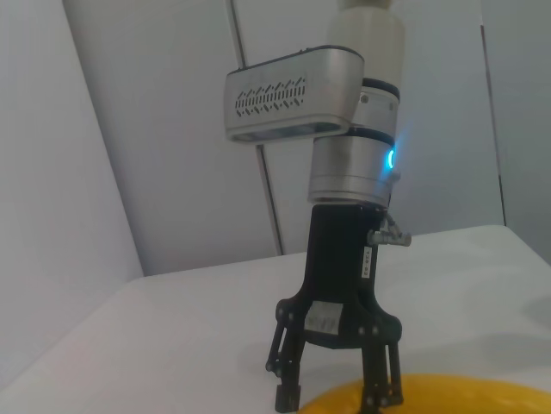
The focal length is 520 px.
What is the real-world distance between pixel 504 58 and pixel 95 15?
2.042 feet

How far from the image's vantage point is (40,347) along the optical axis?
2.120ft

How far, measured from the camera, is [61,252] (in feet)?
2.355

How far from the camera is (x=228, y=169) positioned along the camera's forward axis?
0.867 m

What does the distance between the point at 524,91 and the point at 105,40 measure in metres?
0.637

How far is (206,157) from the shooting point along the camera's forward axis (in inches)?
34.19

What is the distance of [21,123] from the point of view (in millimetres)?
684

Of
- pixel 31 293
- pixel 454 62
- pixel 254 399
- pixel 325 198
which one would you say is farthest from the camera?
pixel 454 62

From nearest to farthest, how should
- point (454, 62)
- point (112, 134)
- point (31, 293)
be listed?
point (31, 293) < point (454, 62) < point (112, 134)

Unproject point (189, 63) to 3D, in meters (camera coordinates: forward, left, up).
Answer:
(0.833, 0.126, 0.231)

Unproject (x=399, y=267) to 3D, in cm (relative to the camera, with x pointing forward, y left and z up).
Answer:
(68.3, -16.9, -7.5)

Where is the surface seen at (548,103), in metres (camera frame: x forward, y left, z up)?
(0.704, -0.371, 0.141)

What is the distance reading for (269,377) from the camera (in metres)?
0.480

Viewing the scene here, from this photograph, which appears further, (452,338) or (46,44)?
(46,44)

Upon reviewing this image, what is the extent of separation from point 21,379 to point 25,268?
0.424ft

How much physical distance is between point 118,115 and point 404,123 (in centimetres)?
46.5

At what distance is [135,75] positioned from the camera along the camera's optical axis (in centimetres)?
85.6

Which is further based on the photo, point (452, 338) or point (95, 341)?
point (95, 341)

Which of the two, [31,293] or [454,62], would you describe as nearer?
[31,293]

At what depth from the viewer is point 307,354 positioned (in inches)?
20.05

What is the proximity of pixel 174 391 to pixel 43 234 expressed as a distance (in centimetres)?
31.2

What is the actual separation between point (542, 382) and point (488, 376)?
39mm

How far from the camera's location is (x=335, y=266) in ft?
1.144
